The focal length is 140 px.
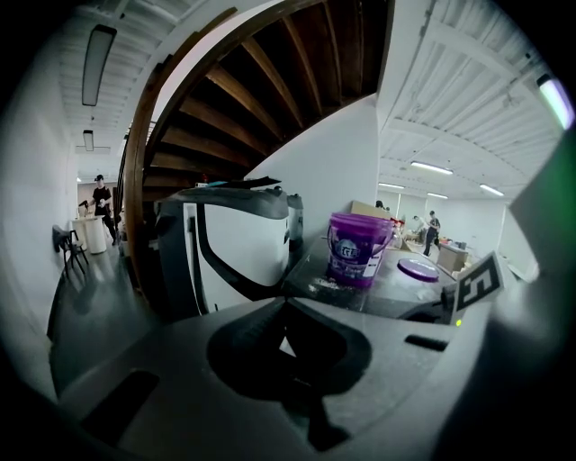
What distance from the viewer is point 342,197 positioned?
58.75 inches

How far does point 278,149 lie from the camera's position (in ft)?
5.08

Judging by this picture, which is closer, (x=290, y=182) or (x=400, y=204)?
(x=290, y=182)

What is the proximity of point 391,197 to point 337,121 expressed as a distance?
4.95 m

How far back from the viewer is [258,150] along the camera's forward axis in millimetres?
1419

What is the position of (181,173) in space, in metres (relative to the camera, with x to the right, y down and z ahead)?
(-1.153, -0.636, 1.216)

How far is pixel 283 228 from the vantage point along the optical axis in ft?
2.00

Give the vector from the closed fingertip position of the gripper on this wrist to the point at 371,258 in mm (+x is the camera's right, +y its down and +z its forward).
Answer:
(186, 11, 165)

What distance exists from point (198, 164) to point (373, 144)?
194.5cm

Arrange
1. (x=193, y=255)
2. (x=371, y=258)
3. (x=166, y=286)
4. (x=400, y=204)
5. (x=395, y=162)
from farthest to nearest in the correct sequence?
(x=400, y=204) > (x=395, y=162) > (x=166, y=286) > (x=193, y=255) > (x=371, y=258)

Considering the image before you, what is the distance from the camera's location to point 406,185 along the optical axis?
4.00 metres

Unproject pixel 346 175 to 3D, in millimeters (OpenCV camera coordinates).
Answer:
(694, -641, 1422)

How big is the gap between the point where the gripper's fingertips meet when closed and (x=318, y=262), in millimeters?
330

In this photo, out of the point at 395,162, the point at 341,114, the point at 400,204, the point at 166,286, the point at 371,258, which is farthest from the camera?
the point at 400,204

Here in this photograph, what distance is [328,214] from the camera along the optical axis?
62.09 inches

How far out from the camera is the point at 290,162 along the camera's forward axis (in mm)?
1553

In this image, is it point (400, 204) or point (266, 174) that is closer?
point (266, 174)

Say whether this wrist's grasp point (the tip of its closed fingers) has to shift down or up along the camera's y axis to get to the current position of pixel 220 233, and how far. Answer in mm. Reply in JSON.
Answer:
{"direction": "up", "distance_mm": 43}

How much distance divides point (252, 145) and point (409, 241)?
6123 millimetres

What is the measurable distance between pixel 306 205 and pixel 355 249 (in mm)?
1397

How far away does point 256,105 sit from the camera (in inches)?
35.10

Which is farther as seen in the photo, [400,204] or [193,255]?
[400,204]

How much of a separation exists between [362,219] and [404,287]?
23.3cm

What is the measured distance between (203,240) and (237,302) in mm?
277

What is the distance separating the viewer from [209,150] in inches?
42.04

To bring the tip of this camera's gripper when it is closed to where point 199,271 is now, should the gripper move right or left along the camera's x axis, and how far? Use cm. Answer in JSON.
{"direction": "left", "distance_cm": 36.1}

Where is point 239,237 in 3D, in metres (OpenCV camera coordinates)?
(-0.164, 0.023, 0.470)
